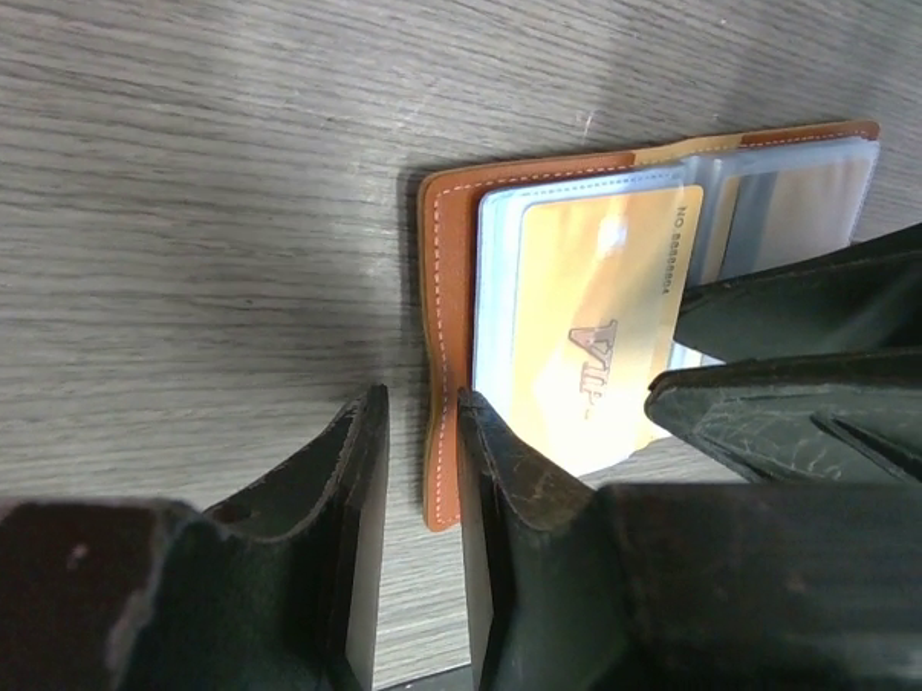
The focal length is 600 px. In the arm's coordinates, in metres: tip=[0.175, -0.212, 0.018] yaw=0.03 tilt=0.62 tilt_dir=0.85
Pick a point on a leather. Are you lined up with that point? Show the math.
Leather: pixel (451, 194)
Going straight down, the gripper lands at: (408, 386)
Error right in the picture ≈ 0.008 m
Error up in the picture ≈ 0.050 m
Picture right, in the arm's axes = (cos(yaw), sin(yaw)) = (cos(0.03), sin(0.03)) = (1.000, 0.030)
Picture up, in the arm's axes = (-sin(yaw), cos(yaw)) = (-0.030, 1.000)
Move = error right × picture right + error up × picture up = 0.008 × (1.000, 0.030) + 0.050 × (-0.030, 1.000) = (0.007, 0.050) m
Goal = tip + move = (0.175, -0.212) + (0.007, 0.050) = (0.182, -0.162) m
Distance to move = √(0.007² + 0.050²) = 0.050 m
Lined up (within 0.02 m)? 0.050 ≥ 0.02, so no
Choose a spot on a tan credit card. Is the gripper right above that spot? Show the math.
Tan credit card: pixel (604, 262)
Going straight down, the gripper lands at: (408, 386)
Error right in the picture ≈ 0.049 m
Error up in the picture ≈ 0.031 m
Picture right, in the arm's axes = (cos(yaw), sin(yaw)) = (cos(0.03), sin(0.03)) = (1.000, 0.030)
Picture up, in the arm's axes = (-sin(yaw), cos(yaw)) = (-0.030, 1.000)
Move = error right × picture right + error up × picture up = 0.049 × (1.000, 0.030) + 0.031 × (-0.030, 1.000) = (0.048, 0.032) m
Goal = tip + move = (0.175, -0.212) + (0.048, 0.032) = (0.223, -0.180) m
Distance to move = √(0.048² + 0.032²) = 0.058 m
Lined up (within 0.02 m)? 0.058 ≥ 0.02, so no
